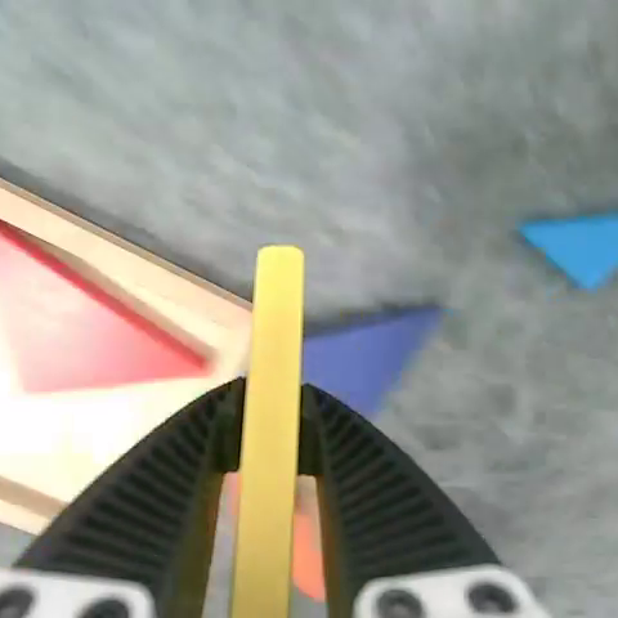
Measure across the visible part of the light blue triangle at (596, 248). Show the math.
True span ≈ 2.3 cm
Edge pixels: (593, 216), (600, 283)
Span in pixels = sqrt((600 - 593)^2 + (283 - 216)^2) = 67 px
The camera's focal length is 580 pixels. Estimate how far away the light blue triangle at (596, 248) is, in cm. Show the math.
Depth = focal length * true span / span in pixels = 580 * 2.3 / 67 = 19.9 cm
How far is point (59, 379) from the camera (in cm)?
21.1
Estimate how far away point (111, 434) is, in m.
0.225
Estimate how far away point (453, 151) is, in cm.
19.1
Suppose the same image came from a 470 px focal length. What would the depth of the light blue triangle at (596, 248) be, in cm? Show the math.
Depth = focal length * true span / span in pixels = 470 * 2.3 / 67 = 16.1 cm
